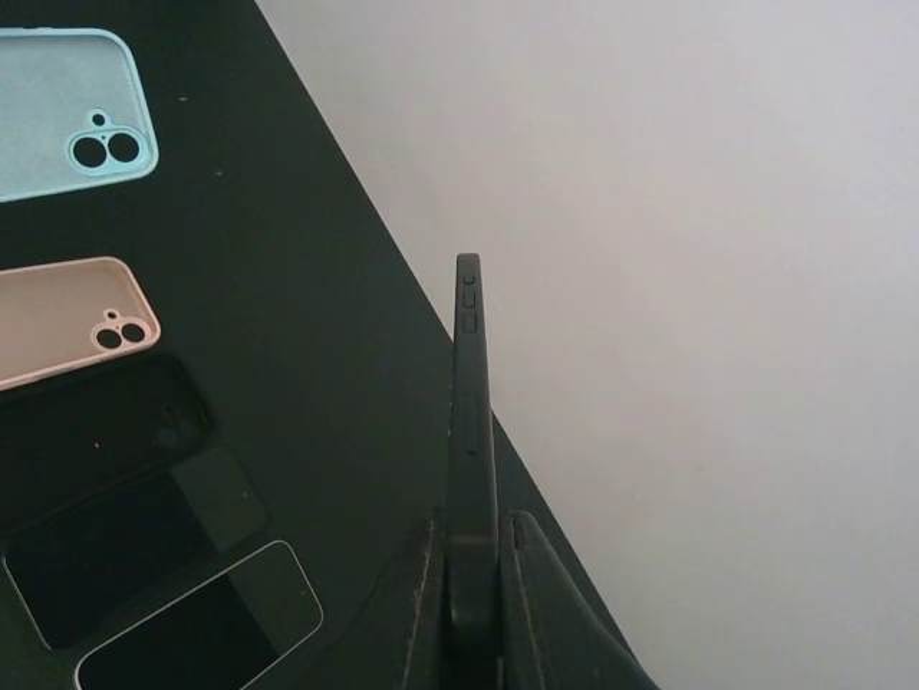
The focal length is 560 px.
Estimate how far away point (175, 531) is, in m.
0.374
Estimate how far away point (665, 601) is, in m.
0.608
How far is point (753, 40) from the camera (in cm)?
42.9
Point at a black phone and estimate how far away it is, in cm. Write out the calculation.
Location: (84, 564)
Endpoints: (110, 492), (159, 585)
Apparent size = √((159 − 110)² + (585 − 492)²) = 105 px
True size ≈ 6.7 cm
Distance from the camera = focal length × true size ÷ apparent size = 560 × 6.7 ÷ 105 = 35.7 cm
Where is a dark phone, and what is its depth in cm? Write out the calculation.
Location: (88, 430)
Endpoints: (62, 377), (109, 485)
Apparent size = √((109 − 62)² + (485 − 377)²) = 118 px
True size ≈ 7.8 cm
Distance from the camera = focal length × true size ÷ apparent size = 560 × 7.8 ÷ 118 = 37.0 cm
